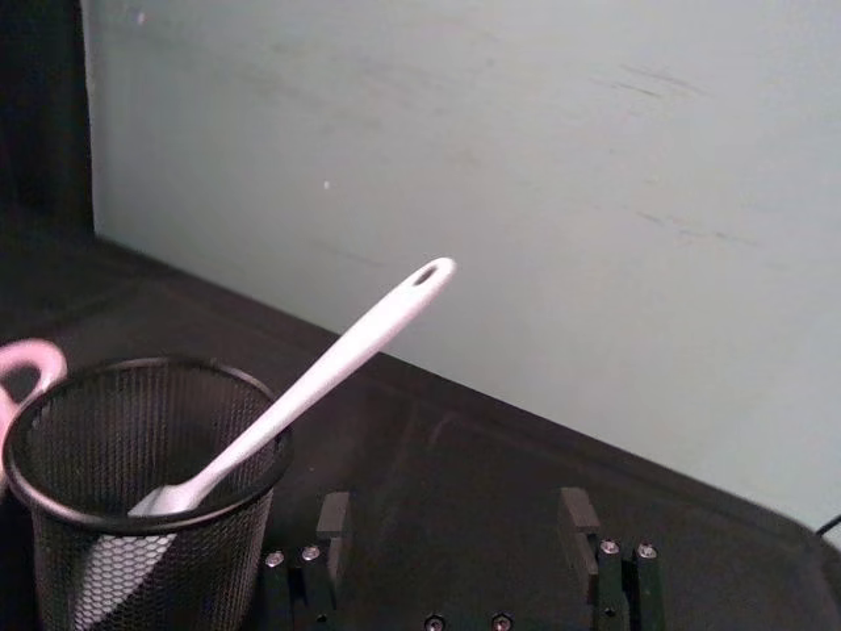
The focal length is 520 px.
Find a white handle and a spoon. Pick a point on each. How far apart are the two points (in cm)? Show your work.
White handle: at (386, 318), depth ≈ 18.9 cm
Spoon: at (103, 594), depth ≈ 16.3 cm
Difference in the image plane ≈ 12.5 cm
Depth difference = 18.9 - 16.3 = 2.6 cm
Distance = sqrt(difference in the image plane^2 + depth difference^2) = sqrt(12.5^2 + 2.6^2) = 12.8 cm
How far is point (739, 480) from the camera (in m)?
0.745
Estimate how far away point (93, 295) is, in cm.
41.5
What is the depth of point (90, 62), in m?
0.786
